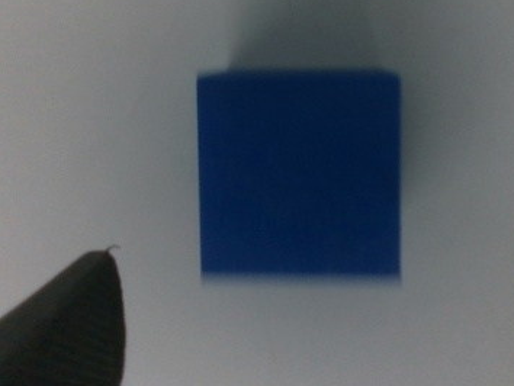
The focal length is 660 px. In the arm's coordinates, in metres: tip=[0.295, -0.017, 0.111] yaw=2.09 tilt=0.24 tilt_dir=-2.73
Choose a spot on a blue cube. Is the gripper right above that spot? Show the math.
Blue cube: at (296, 176)
Spot straight below the gripper: (312, 228)
Error right in the picture ≈ -0.004 m
Error up in the picture ≈ 0.014 m
Picture right, in the arm's axes = (cos(yaw), sin(yaw)) = (cos(2.09), sin(2.09)) = (-0.496, 0.868)
Picture up, in the arm's axes = (-sin(yaw), cos(yaw)) = (-0.868, -0.496)
Move = error right × picture right + error up × picture up = -0.004 × (-0.496, 0.868) + 0.014 × (-0.868, -0.496) = (-0.010, -0.010) m
Goal = tip + move = (0.295, -0.017) + (-0.010, -0.010) = (0.285, -0.027) m
Length of the move = √((-0.010)² + (-0.010)²) = 0.014 m
Lined up (within 0.02 m)? 0.014 < 0.02, so yes
